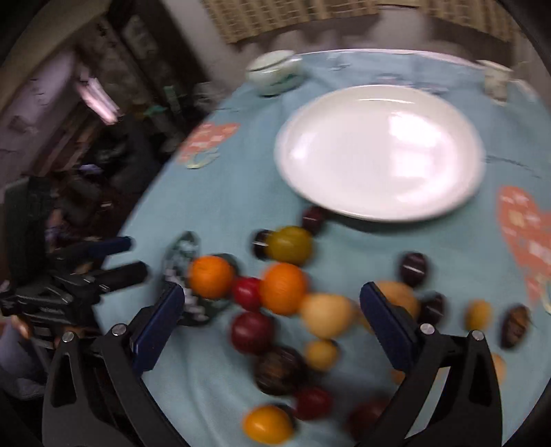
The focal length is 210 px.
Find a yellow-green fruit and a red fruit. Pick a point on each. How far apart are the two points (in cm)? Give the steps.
Yellow-green fruit: pixel (289, 244), depth: about 17.7 cm
Red fruit: pixel (253, 329), depth: about 15.2 cm
Difference across the image: about 7.3 cm
Depth difference = 17.7 - 15.2 = 2.5 cm
Distance = sqrt(difference across the image^2 + depth difference^2) = sqrt(7.3^2 + 2.5^2) = 7.7 cm
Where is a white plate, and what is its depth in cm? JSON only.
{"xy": [370, 152], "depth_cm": 22.6}
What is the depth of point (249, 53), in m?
1.00
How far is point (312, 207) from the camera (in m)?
0.20
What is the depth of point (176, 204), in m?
0.33
